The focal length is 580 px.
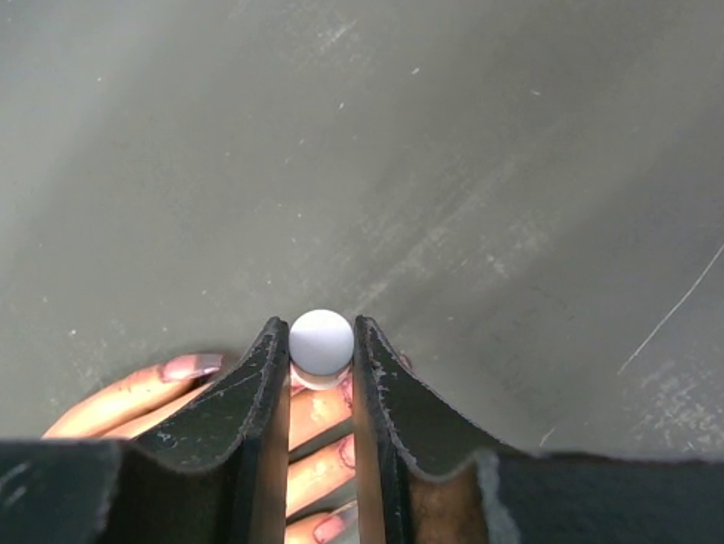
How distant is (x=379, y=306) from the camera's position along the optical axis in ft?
0.648

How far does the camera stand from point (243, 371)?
0.106m

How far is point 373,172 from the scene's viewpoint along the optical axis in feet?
0.640

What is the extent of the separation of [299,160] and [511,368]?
100mm

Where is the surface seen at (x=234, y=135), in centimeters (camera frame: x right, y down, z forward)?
(-4.8, -5.1, 21.3)

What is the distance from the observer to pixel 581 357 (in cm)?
17.6

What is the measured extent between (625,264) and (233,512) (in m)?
0.145

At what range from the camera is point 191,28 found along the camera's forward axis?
0.218 m

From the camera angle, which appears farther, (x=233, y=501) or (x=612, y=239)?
(x=612, y=239)

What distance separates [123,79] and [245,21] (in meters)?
0.060

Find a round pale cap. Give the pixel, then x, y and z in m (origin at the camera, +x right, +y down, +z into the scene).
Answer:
(320, 341), at (-0.010, 0.016, 0.133)

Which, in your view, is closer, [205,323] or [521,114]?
[521,114]

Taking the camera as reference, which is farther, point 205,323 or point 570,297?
point 205,323

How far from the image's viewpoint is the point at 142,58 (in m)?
0.227

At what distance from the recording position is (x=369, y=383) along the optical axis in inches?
4.01

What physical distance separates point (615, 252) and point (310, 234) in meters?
0.098

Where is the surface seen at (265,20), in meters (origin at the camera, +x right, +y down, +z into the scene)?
(-0.035, -0.092, 0.206)

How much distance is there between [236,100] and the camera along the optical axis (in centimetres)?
21.3
